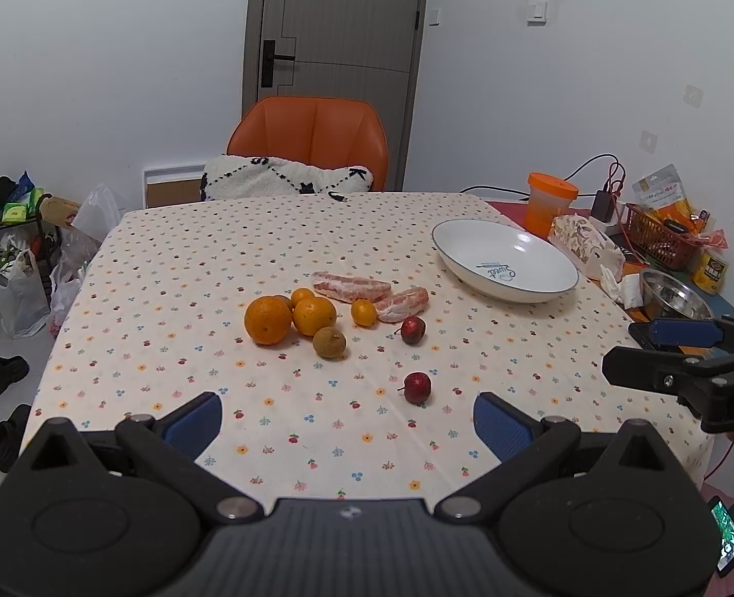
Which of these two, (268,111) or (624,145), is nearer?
(624,145)

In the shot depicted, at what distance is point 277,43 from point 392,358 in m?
1.707

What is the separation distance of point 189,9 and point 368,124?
3.678 feet

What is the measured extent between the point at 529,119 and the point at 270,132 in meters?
0.882

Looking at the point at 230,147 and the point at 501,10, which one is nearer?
the point at 230,147

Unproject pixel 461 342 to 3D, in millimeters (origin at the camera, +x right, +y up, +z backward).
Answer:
(93, -43, -368)

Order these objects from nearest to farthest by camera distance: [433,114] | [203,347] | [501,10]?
[203,347], [501,10], [433,114]

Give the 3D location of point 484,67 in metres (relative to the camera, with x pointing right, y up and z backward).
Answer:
(0.485, 0.938, -1.304)

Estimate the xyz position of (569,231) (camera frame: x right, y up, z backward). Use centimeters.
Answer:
(34.6, 11.5, -58.3)

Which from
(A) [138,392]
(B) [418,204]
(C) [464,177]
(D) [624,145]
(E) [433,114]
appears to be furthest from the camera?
(E) [433,114]

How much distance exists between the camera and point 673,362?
127mm

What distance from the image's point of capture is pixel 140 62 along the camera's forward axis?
1.250 m

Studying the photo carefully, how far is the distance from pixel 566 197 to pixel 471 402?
49.7cm

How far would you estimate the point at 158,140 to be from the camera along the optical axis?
147.9 centimetres

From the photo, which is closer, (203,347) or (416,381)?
(416,381)

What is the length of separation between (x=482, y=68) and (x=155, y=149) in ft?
4.904

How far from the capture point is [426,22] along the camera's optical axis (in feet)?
5.161

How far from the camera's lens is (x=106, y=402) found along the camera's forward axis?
9.65 inches

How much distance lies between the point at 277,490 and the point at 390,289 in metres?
0.255

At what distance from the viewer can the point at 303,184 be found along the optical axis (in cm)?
100.0

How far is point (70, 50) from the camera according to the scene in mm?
1045

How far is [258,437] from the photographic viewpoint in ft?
0.817

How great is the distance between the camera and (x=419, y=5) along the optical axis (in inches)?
60.81
